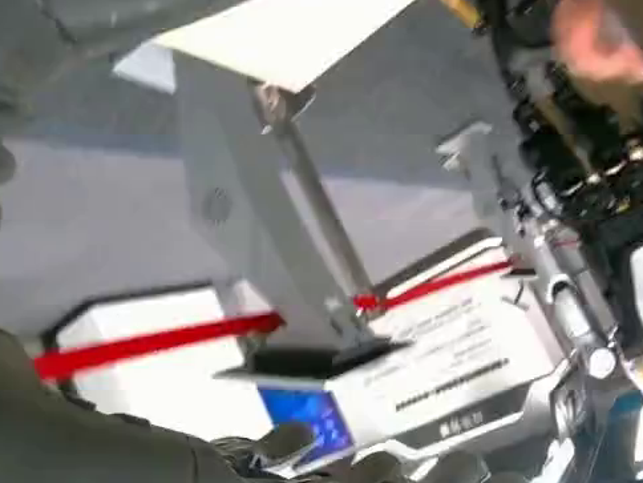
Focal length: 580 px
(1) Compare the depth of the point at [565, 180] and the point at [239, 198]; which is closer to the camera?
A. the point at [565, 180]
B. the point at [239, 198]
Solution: B
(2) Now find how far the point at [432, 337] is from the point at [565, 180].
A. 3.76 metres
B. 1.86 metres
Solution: A
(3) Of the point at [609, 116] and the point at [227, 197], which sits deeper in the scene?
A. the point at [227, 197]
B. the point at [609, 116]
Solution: B
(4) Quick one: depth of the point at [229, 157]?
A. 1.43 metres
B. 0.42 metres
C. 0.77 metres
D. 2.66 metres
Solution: A
